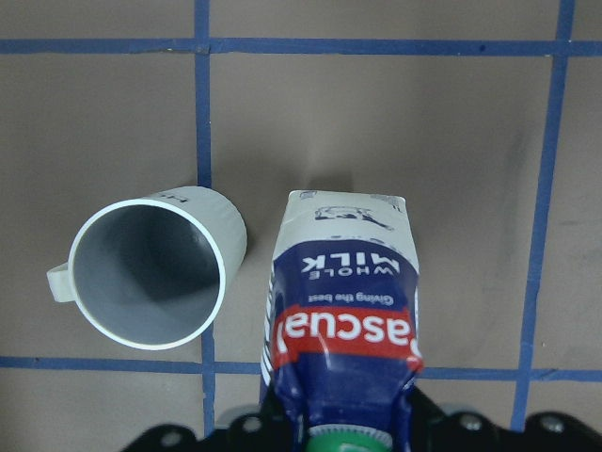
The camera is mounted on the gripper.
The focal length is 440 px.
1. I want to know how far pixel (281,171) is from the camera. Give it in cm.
31.0
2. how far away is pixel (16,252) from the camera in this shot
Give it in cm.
32.8
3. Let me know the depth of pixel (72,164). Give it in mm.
314
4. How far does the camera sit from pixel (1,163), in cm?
31.5
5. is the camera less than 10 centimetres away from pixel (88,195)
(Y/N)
N
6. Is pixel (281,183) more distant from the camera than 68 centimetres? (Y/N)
N
